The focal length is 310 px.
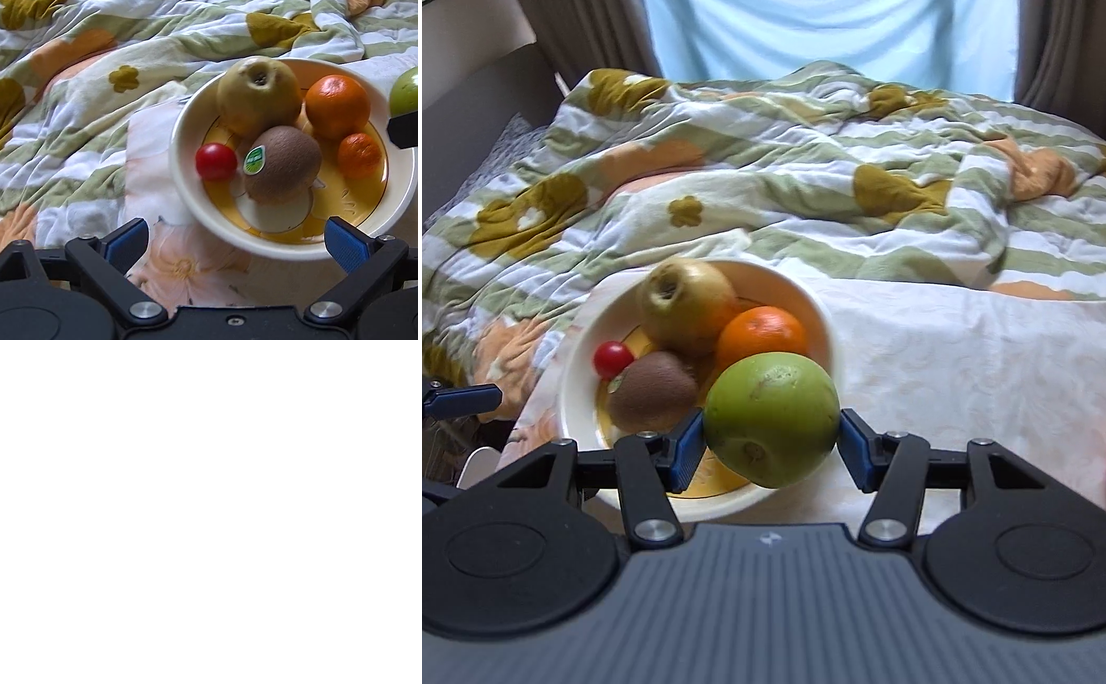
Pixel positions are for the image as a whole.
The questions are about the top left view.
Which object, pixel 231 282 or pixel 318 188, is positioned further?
pixel 318 188

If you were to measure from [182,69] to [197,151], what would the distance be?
0.436 m

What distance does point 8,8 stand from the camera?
698 mm

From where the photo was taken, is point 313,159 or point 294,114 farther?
point 294,114

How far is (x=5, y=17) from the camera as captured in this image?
70.2 cm

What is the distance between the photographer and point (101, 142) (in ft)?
1.853

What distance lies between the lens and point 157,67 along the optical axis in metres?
0.612

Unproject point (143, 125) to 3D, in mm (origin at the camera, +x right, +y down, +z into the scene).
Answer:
(-66, -43, 297)

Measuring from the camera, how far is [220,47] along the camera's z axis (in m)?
0.630

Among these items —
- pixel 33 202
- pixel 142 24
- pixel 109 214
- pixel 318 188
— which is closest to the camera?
pixel 318 188

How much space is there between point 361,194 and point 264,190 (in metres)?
0.080

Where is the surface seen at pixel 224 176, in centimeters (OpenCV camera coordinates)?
(1.2, 0.5, 23.0)

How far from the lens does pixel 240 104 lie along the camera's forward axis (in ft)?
0.743

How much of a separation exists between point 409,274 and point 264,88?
170 mm

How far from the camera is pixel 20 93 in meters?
0.664

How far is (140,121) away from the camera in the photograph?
303mm

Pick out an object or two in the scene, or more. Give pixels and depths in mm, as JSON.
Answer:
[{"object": "crumpled striped floral quilt", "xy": [71, 62], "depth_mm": 677}, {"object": "yellow-green pear", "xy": [256, 95], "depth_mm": 220}, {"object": "small mandarin", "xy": [358, 154], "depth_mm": 204}, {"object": "cherry tomato", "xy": [215, 161], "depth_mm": 227}, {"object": "kiwi", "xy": [288, 164], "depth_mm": 197}, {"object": "cream bowl", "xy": [191, 193], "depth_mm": 209}]

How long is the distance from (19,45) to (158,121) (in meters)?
0.738
